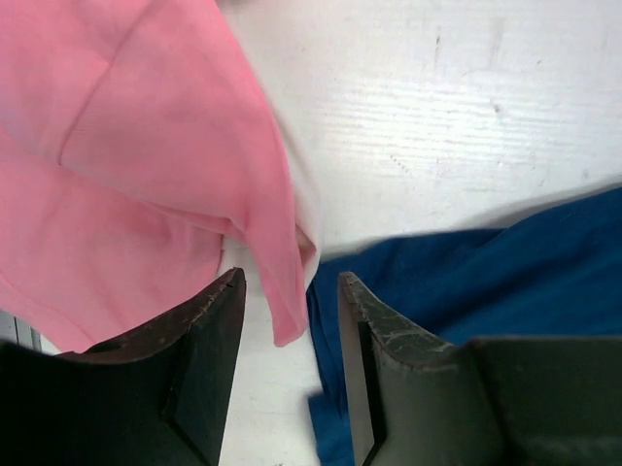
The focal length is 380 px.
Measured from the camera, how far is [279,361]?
0.795ft

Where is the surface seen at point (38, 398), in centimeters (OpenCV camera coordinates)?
(-3.0, 1.9, 4.3)

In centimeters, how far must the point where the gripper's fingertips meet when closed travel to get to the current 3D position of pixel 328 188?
8.3

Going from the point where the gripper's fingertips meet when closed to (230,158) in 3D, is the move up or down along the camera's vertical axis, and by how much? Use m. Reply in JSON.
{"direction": "up", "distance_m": 0.057}

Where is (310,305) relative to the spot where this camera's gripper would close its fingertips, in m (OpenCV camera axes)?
(0.009, 0.025, 0.083)

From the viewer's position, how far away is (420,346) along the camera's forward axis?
0.251 ft

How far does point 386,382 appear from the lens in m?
0.064

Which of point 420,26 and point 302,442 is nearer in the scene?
point 420,26

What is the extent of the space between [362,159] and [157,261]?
131mm

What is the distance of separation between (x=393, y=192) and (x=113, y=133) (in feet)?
0.495

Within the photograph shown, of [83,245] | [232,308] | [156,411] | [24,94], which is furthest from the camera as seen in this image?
[83,245]

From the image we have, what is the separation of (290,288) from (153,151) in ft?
0.332

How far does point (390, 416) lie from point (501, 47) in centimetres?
20.8

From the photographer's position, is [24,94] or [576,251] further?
[576,251]

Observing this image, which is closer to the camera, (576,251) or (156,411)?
(156,411)

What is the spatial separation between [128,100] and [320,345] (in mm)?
173

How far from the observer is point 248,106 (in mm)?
189

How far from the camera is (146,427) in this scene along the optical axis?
0.065 m

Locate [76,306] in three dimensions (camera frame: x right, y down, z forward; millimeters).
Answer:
(-139, 43, 232)

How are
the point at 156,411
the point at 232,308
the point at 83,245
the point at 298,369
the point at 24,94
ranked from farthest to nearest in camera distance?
the point at 298,369
the point at 83,245
the point at 24,94
the point at 232,308
the point at 156,411

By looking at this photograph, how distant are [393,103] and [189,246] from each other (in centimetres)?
13.8

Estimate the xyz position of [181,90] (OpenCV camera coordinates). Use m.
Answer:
(-0.059, -0.071, 0.184)

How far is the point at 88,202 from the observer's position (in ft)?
0.685

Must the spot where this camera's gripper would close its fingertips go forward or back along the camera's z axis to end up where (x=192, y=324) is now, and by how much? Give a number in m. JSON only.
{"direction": "back", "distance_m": 0.057}

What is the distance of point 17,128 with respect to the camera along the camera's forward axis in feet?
0.625

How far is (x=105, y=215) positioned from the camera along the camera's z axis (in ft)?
0.693

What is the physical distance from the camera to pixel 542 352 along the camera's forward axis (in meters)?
0.034
